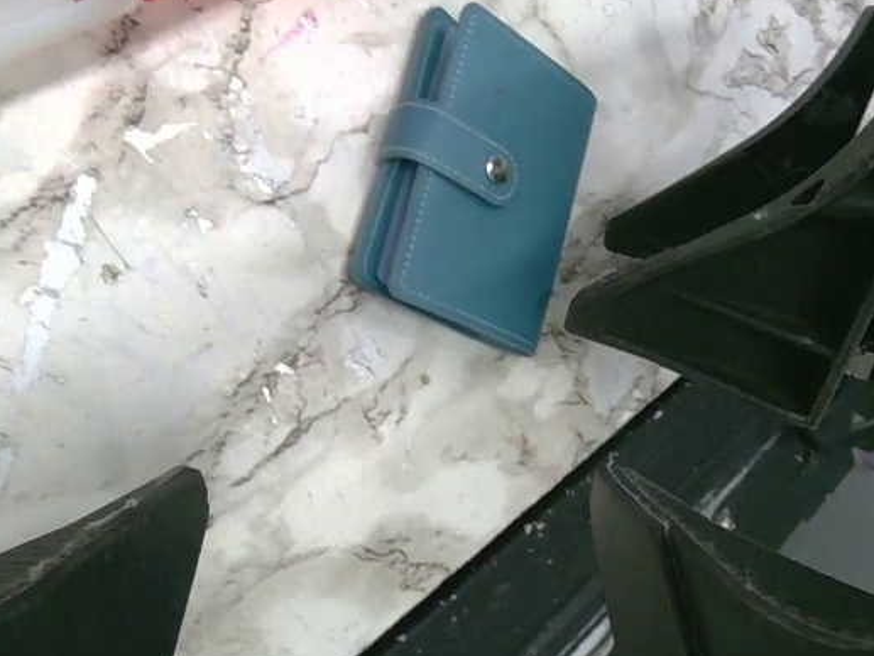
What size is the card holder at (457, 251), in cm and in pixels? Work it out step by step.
True size ≈ 10.6 cm
Opposite edges: (437, 321), (516, 34)
Size in pixels = sqrt((516 - 437)^2 + (321 - 34)^2) = 298 px
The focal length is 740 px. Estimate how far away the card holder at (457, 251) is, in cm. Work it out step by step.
Depth = focal length * true size / size in pixels = 740 * 10.6 / 298 = 26.3 cm
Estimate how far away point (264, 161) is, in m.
0.23
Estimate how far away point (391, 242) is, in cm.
23.5
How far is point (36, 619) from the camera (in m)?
0.08
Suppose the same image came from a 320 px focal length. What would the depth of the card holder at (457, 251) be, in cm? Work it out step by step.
Depth = focal length * true size / size in pixels = 320 * 10.6 / 298 = 11.4 cm
